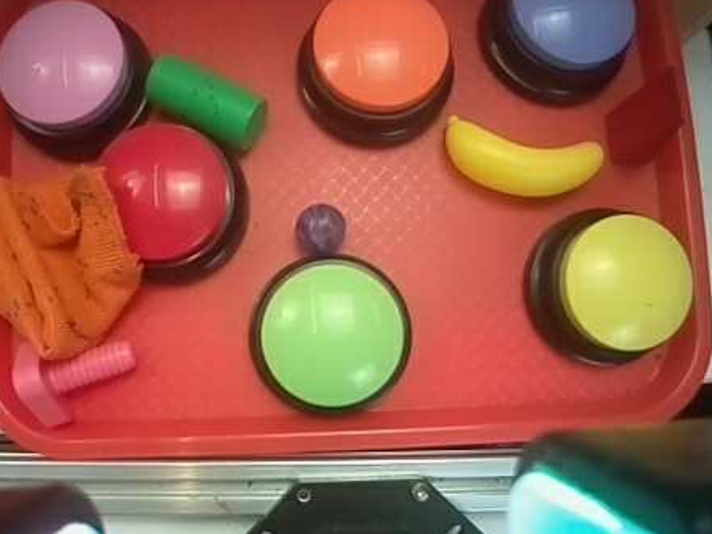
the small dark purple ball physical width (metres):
0.026
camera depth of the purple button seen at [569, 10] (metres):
0.274
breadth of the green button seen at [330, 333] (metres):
0.081
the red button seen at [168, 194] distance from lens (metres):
0.264
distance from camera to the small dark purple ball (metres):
0.275
